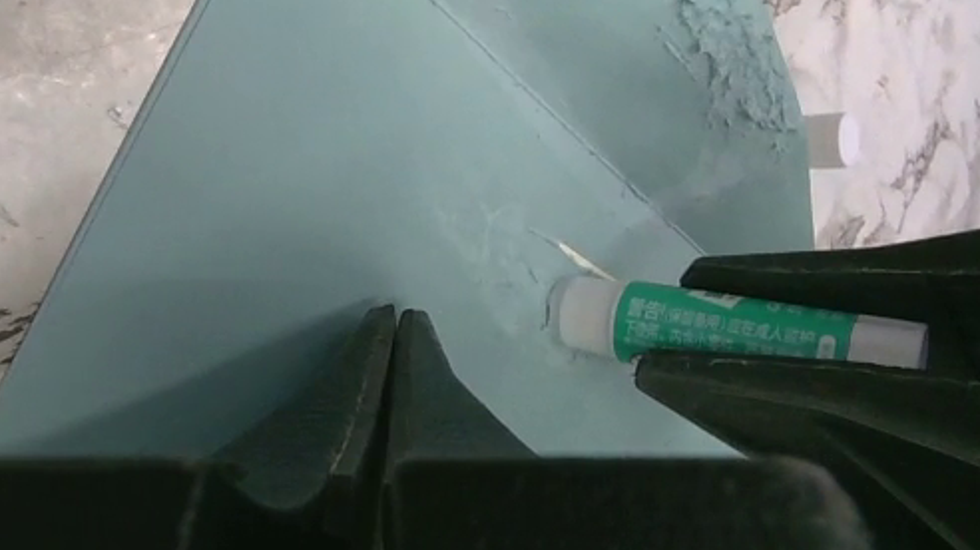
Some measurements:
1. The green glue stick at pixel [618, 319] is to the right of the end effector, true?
Yes
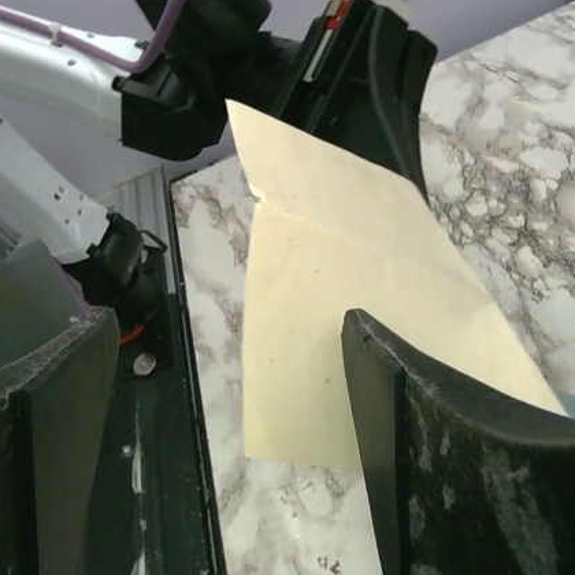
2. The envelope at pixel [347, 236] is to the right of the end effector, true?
Yes
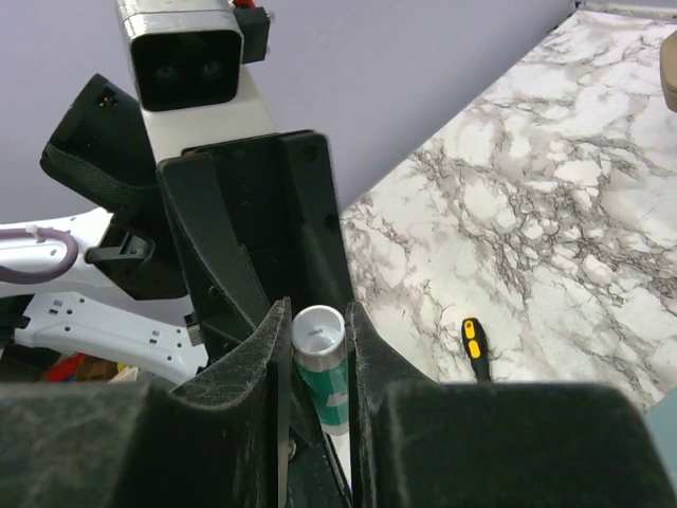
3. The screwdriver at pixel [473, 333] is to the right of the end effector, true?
Yes
